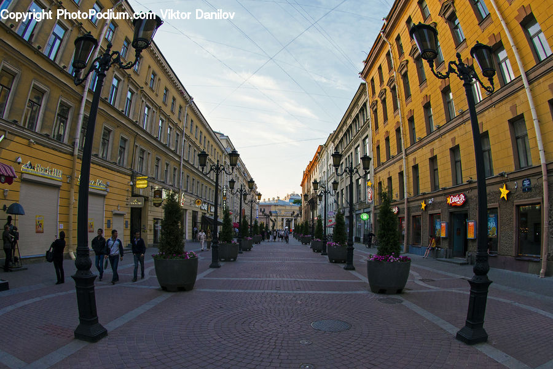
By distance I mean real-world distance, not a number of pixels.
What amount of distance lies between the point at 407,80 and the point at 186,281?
75.9ft

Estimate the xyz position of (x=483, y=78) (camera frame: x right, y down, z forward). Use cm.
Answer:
(1014, -520, 1531)

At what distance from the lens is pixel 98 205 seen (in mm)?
19172

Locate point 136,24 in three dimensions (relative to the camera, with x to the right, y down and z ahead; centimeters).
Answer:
(-280, -320, 626)

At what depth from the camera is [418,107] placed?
22.4 m

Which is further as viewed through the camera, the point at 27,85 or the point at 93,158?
the point at 93,158

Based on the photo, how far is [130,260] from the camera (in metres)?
17.0

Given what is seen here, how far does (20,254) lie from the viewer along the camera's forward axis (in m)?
13.2

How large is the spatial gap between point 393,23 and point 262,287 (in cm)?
2495

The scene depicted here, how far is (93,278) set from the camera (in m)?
5.00

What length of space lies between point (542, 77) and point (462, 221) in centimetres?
895

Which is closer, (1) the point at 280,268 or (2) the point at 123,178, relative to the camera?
(1) the point at 280,268

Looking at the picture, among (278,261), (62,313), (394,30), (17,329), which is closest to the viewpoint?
(17,329)

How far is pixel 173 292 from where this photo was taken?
8695 mm

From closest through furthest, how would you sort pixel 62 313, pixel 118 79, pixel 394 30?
pixel 62 313, pixel 118 79, pixel 394 30

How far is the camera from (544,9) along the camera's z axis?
11.7m

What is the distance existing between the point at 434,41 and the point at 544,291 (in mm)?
7861

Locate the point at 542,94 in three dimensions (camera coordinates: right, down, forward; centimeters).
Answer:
(1021, -346, 1199)

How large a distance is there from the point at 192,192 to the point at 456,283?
3242 cm

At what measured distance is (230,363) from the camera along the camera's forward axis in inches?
166

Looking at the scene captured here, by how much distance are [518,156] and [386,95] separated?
1670 cm

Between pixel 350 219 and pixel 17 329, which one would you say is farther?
pixel 350 219

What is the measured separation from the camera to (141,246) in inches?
424
